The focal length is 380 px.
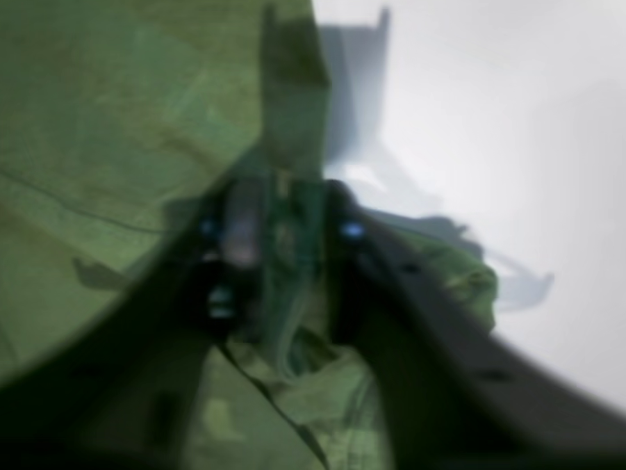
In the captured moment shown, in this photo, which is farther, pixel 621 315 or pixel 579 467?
pixel 621 315

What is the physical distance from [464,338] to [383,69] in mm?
90

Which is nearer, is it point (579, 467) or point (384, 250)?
point (579, 467)

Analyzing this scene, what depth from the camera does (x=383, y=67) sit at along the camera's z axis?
0.121 meters

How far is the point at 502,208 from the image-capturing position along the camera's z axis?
14.4cm

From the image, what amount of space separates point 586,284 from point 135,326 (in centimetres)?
17.1

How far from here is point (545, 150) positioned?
0.135m

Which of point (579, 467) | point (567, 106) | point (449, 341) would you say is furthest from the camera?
point (567, 106)

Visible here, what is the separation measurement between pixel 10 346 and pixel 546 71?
22.7 centimetres

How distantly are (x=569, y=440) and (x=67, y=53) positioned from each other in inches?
5.64

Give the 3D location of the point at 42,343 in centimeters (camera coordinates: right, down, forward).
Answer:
(-11.6, 4.6, 15.4)

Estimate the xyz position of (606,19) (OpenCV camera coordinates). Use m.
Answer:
(0.085, -0.063, 0.116)

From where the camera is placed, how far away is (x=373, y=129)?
0.130m

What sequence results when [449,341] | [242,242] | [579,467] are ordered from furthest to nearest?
[242,242]
[449,341]
[579,467]

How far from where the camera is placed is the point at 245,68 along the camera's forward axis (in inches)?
4.40

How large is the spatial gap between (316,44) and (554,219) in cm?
10.7

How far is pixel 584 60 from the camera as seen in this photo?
0.121 metres

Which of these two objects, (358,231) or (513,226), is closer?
(358,231)

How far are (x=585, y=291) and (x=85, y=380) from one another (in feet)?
0.593

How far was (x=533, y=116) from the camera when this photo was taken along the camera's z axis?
129 mm

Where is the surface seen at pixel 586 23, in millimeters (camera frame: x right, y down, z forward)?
(80, -62, 116)

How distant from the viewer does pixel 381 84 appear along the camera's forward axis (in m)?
0.124

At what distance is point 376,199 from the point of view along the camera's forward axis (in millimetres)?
141
